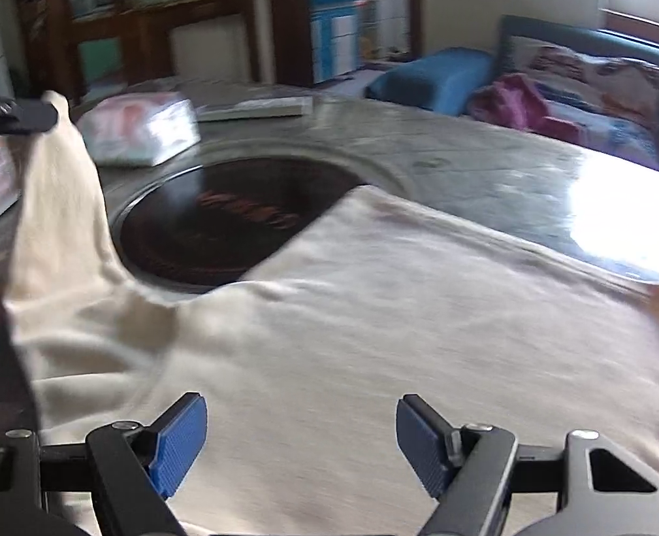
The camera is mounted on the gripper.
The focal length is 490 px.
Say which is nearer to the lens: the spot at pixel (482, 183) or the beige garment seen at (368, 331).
the beige garment seen at (368, 331)
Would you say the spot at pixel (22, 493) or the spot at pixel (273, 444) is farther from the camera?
the spot at pixel (273, 444)
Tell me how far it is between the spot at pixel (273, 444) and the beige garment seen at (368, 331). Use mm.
91 millimeters
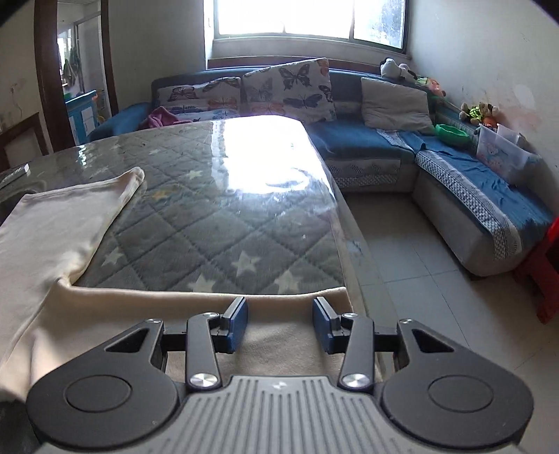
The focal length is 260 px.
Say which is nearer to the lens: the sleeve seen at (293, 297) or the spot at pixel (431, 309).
the sleeve seen at (293, 297)
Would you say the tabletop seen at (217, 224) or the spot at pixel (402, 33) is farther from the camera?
the spot at pixel (402, 33)
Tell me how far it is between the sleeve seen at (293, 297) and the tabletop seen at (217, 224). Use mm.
133 millimeters
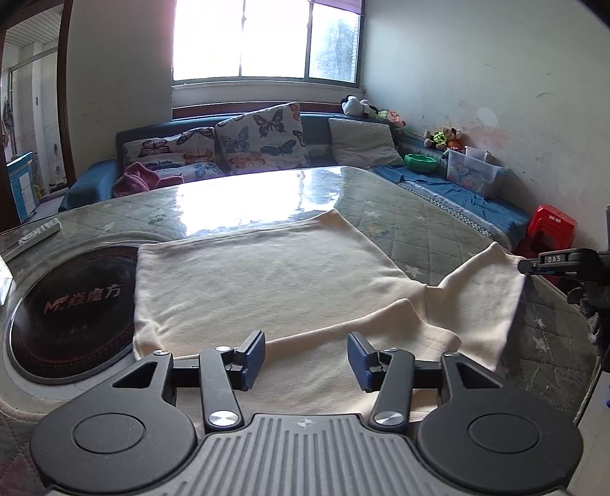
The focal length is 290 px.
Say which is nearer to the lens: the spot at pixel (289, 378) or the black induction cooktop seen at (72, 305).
the spot at pixel (289, 378)
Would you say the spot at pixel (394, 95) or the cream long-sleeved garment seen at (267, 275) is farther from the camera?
the spot at pixel (394, 95)
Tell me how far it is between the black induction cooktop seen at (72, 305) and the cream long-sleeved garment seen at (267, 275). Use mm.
229 millimeters
